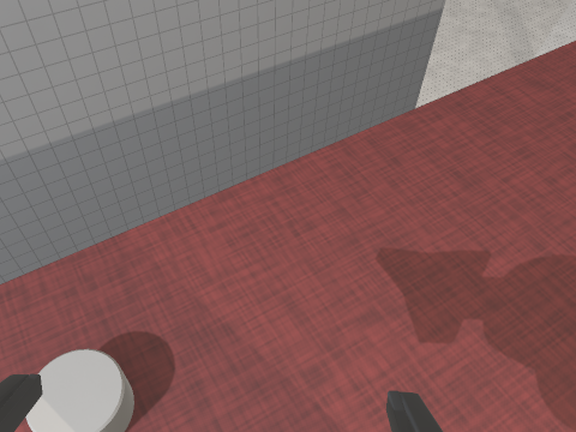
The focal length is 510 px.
how about the spot at x=390, y=287, is it farther than 16 cm from the camera
Return a boolean.
true

depth from camera for the cylinder @ x=83, y=395
I need it in centimeters.
21.0 cm

Depth to the spot at x=424, y=358, please. I need it in centimeters.
24.9 cm

